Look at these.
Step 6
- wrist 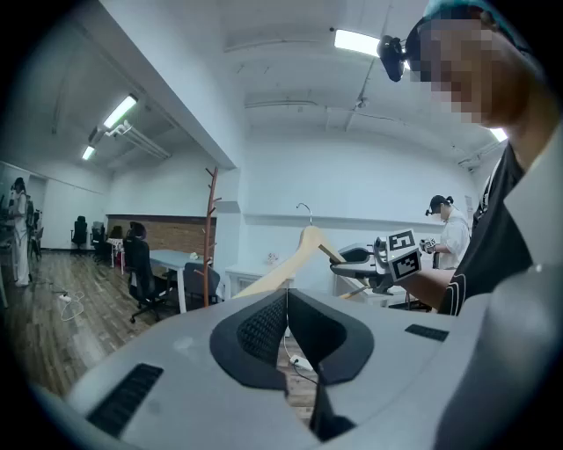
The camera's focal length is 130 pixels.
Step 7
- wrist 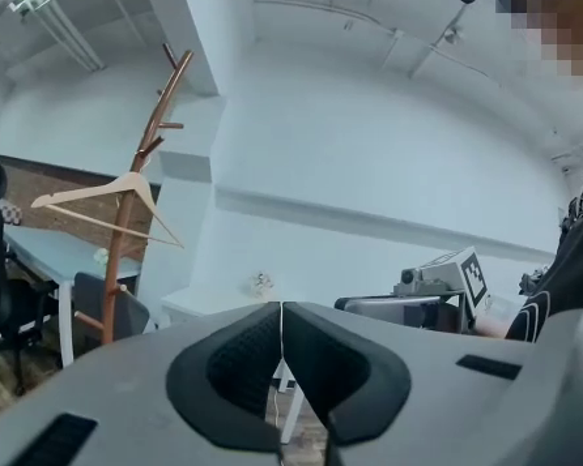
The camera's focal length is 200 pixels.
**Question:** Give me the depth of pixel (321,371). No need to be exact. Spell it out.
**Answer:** eight centimetres

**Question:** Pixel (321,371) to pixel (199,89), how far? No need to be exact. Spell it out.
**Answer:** one hundred sixty-nine centimetres

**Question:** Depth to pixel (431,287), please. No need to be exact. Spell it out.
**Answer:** twenty-one centimetres

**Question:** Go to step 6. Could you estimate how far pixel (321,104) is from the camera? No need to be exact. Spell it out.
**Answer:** one hundred fifty-two centimetres

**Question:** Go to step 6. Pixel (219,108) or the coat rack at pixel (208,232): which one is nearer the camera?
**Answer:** the coat rack at pixel (208,232)

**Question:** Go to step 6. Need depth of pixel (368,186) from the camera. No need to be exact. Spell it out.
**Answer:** one hundred eighty-one centimetres

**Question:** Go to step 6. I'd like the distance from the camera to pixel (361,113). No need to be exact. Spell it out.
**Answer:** one hundred forty-nine centimetres

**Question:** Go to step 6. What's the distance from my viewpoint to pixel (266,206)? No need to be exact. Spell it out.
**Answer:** one hundred ninety-two centimetres

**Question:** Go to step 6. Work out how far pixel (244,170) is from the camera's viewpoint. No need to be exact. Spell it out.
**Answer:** one hundred ninety-five centimetres

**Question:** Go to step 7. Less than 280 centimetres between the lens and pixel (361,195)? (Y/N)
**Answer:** Y

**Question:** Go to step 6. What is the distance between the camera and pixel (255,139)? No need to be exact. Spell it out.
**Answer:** two hundred five centimetres

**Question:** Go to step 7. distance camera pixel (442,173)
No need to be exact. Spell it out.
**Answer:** one hundred fifty-three centimetres

